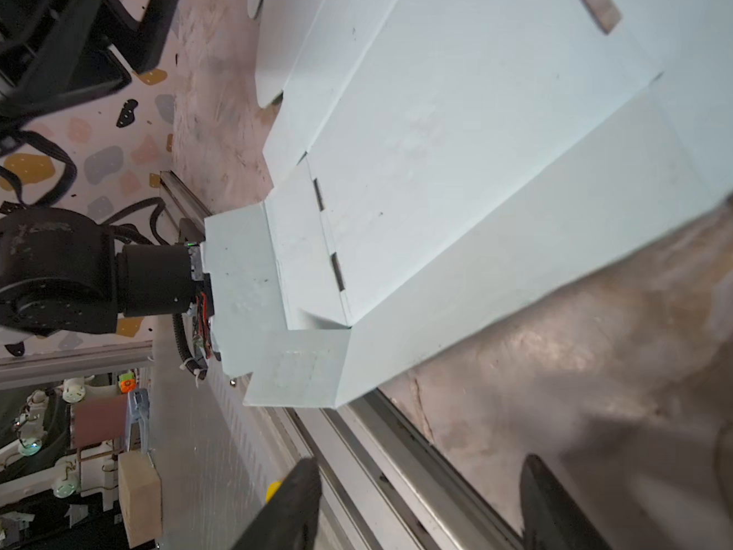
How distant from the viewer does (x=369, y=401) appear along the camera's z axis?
18.7 centimetres

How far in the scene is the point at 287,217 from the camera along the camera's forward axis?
0.806 feet

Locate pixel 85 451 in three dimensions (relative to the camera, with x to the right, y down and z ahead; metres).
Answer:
(-0.656, 0.391, 1.006)

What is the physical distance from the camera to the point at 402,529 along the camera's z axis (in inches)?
6.08

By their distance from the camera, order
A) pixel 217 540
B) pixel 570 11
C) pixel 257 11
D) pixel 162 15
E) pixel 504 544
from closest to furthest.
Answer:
pixel 570 11 < pixel 504 544 < pixel 162 15 < pixel 257 11 < pixel 217 540

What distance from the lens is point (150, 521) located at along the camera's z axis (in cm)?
62.6

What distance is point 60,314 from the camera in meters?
0.317

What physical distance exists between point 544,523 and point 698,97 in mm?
90

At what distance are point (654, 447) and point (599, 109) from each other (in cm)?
7.8

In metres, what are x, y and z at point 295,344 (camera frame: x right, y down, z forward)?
(-0.032, 0.031, 0.185)

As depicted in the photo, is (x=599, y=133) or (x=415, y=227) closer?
(x=599, y=133)

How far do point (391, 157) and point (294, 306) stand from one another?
0.118 m

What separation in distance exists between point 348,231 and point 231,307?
8.6 cm

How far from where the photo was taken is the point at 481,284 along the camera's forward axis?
0.120 m

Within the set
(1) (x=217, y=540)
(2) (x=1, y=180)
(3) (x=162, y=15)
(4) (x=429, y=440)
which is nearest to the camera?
(4) (x=429, y=440)

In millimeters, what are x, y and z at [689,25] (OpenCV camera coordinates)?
(70, -51, 70)

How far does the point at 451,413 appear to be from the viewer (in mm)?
133

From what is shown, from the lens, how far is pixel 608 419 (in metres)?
0.088

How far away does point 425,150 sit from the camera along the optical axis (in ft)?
0.461

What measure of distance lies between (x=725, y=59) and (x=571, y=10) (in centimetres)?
4.1

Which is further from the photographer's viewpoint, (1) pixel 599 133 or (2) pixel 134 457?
(2) pixel 134 457

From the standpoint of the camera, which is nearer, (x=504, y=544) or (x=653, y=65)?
(x=653, y=65)

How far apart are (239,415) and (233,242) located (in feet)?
0.488
